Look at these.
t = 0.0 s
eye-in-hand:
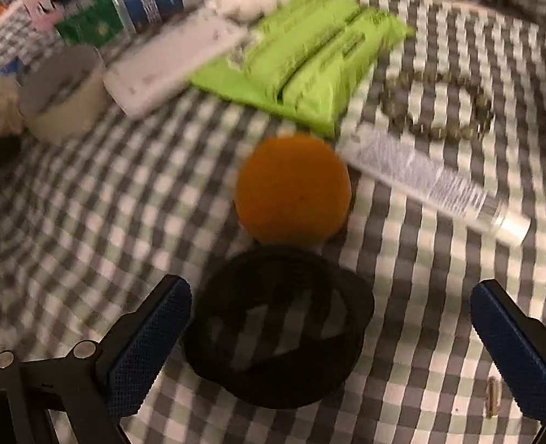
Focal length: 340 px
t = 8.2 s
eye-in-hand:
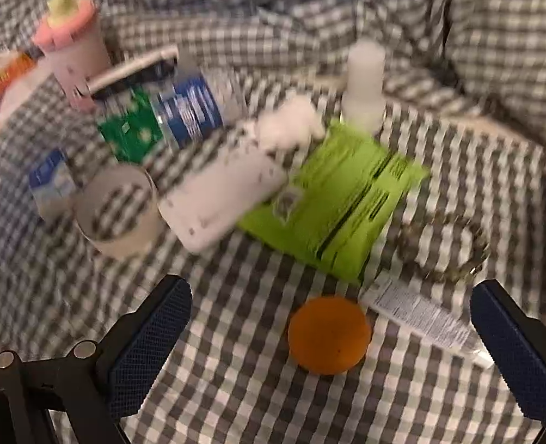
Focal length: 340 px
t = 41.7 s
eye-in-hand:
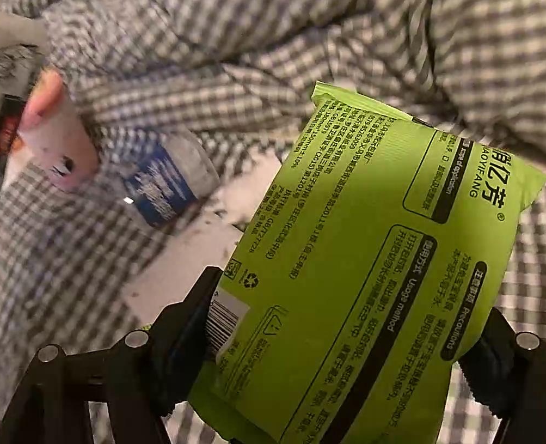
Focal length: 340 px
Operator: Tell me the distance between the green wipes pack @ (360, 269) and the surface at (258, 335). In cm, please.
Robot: roughly 3.3 cm
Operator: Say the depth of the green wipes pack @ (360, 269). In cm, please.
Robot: Depth: 8.7 cm.
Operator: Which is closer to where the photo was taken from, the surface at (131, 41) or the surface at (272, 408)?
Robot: The surface at (272, 408) is closest.
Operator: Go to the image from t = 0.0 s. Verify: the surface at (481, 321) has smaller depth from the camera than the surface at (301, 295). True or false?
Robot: true
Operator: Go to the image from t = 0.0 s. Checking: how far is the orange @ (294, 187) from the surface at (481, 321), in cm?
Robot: That's roughly 9.5 cm.
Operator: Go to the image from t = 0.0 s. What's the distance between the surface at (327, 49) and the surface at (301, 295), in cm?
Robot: My estimate is 14.5 cm.
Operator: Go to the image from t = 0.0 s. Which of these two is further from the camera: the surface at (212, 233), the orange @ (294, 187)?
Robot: The surface at (212, 233) is further away.
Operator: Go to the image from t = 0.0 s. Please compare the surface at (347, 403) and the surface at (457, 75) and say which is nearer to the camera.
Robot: The surface at (347, 403).
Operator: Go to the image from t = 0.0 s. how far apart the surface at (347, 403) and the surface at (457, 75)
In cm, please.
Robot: 23.1 cm
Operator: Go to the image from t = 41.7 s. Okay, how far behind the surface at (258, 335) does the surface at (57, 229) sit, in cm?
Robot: The surface at (57, 229) is 24.9 cm farther back.
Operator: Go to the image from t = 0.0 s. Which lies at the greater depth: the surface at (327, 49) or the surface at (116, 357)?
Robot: Looks like the surface at (327, 49).
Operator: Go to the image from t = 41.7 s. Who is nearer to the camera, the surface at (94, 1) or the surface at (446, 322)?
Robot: The surface at (446, 322) is nearer.
